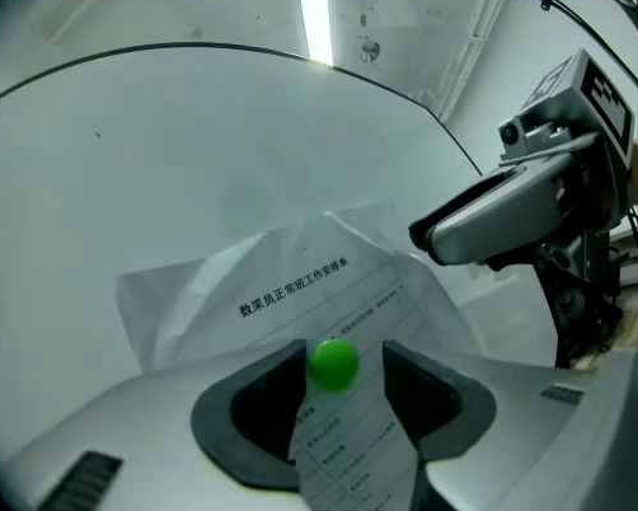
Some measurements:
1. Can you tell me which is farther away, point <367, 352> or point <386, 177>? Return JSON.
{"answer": "point <386, 177>"}
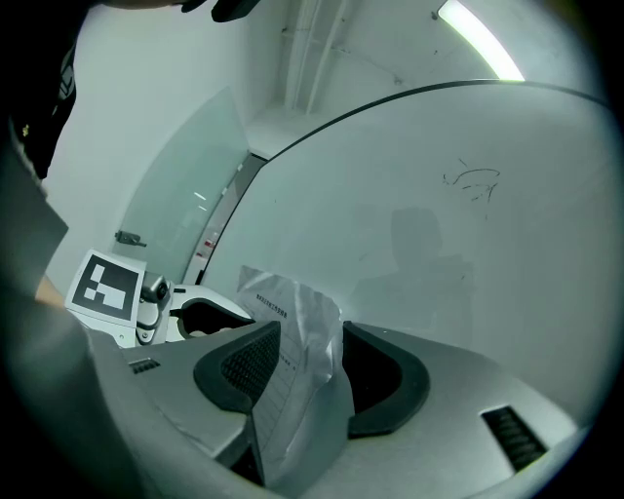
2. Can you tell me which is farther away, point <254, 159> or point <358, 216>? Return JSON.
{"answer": "point <254, 159>"}
